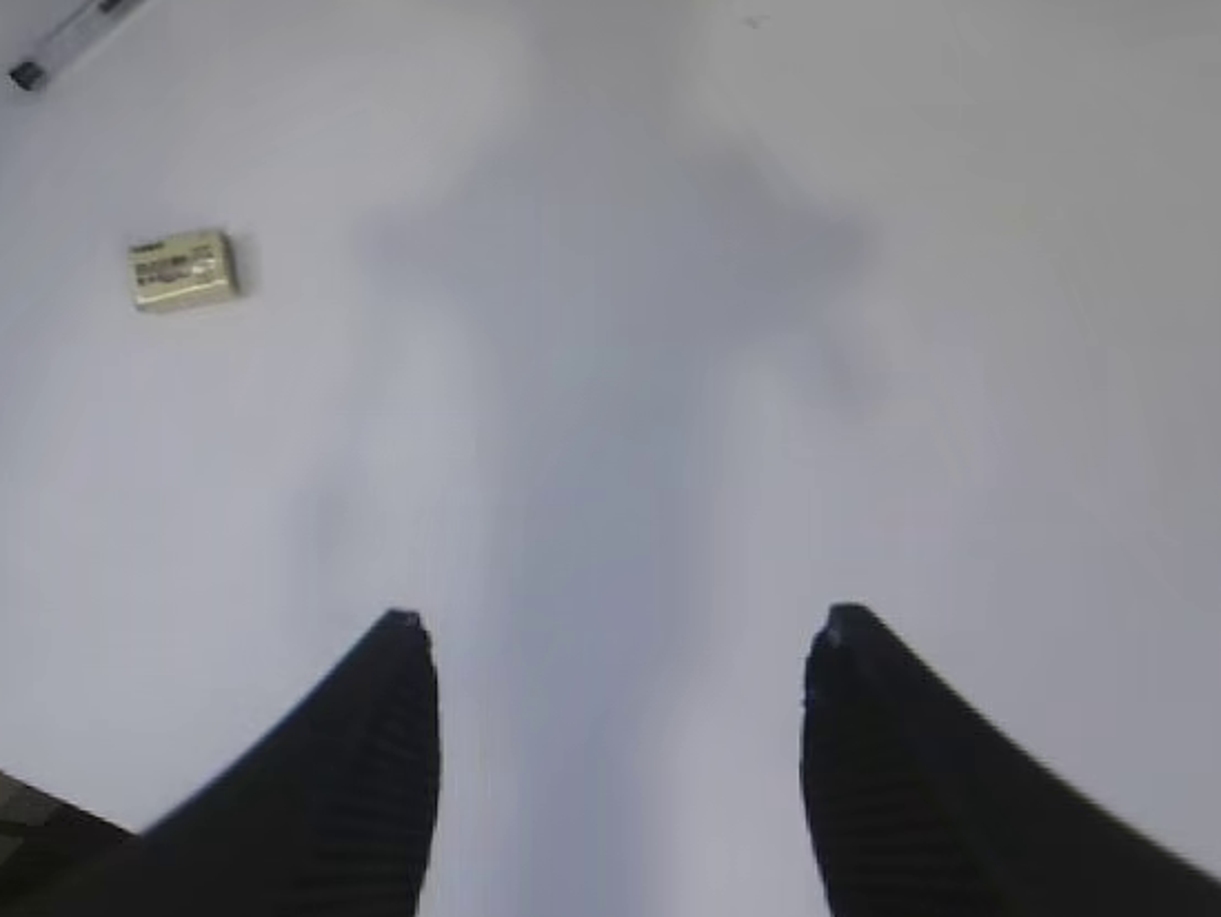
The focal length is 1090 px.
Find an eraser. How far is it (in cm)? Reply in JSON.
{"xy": [185, 267], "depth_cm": 36.9}
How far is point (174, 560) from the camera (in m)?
0.370
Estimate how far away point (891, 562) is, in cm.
35.7
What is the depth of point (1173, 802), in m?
0.343
